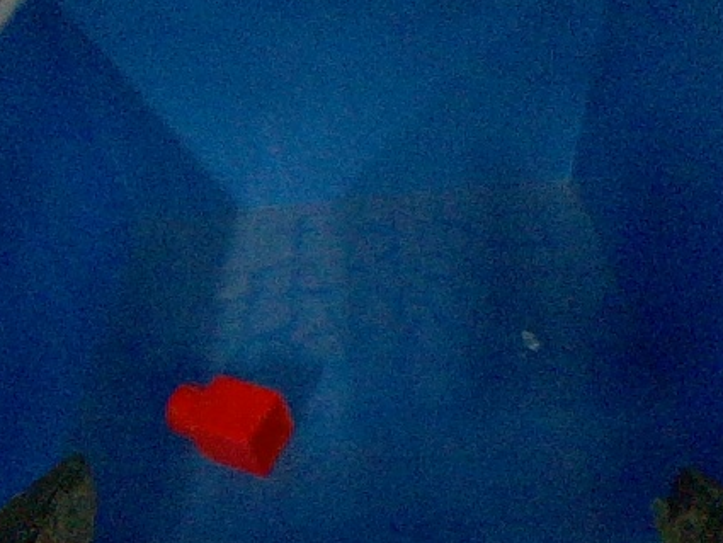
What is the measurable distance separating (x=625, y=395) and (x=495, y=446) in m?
0.073

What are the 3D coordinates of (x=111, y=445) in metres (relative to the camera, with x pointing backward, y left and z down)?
(-0.344, 0.132, 0.091)

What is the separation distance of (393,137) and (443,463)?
22.9cm

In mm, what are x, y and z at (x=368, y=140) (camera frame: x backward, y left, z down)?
(-465, -4, -87)

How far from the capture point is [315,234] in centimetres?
46.6

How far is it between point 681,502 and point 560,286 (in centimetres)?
32.3

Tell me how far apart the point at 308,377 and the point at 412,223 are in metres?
0.144

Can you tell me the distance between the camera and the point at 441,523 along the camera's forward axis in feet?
0.991

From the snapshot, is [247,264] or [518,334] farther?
[247,264]

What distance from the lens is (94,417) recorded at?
35.8 cm

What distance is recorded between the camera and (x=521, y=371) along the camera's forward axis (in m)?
0.365

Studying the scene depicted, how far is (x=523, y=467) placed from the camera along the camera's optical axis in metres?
0.321

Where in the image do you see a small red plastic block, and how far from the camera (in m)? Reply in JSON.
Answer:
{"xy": [232, 424], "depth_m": 0.310}

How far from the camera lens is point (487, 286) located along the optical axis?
1.362 feet

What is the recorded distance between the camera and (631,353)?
36.9cm

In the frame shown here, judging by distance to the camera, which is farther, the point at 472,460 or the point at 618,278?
the point at 618,278

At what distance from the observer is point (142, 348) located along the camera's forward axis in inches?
15.62

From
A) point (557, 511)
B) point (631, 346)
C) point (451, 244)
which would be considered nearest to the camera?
point (557, 511)
